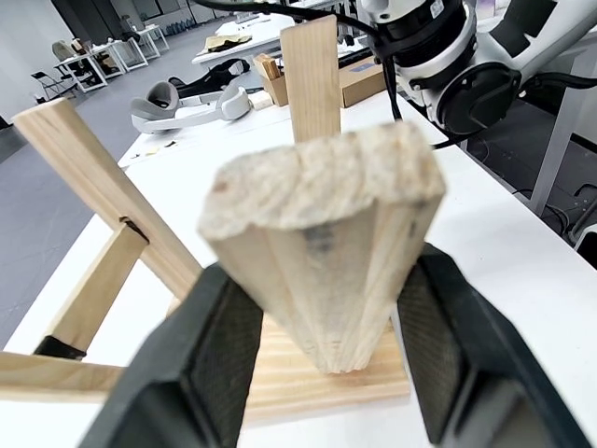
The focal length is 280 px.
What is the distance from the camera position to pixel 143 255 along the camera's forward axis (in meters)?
0.220

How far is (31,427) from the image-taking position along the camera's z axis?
0.253 meters

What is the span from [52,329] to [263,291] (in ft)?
0.502

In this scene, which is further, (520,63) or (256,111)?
(256,111)

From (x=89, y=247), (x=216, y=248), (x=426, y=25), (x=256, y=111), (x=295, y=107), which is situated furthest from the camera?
(x=256, y=111)

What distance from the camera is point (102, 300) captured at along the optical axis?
0.173 meters

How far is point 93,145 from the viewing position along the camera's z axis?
16.5 cm

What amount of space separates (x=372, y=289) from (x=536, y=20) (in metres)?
0.316

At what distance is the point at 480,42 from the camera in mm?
254

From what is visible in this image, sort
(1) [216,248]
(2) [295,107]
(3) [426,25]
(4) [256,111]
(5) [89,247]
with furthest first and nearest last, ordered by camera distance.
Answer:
(4) [256,111] > (5) [89,247] > (3) [426,25] > (2) [295,107] > (1) [216,248]

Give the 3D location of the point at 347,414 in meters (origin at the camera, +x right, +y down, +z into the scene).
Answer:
(0.024, 0.135, 0.216)

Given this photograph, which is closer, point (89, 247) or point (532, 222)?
point (532, 222)

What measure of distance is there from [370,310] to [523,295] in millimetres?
250

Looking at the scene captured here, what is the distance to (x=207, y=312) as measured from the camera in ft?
0.197

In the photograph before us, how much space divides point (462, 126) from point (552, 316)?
19.0 cm

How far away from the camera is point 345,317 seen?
3.36 inches

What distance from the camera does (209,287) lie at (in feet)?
0.212

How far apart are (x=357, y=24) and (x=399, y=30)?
0.038 meters

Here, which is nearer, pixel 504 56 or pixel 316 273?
pixel 316 273

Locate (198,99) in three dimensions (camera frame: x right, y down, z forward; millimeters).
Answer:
(-320, -377, 768)

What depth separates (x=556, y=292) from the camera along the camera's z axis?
0.256 m

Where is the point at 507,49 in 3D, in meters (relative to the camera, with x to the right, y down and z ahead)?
(0.176, -0.173, 0.258)

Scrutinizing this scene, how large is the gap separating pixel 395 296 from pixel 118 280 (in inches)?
7.21
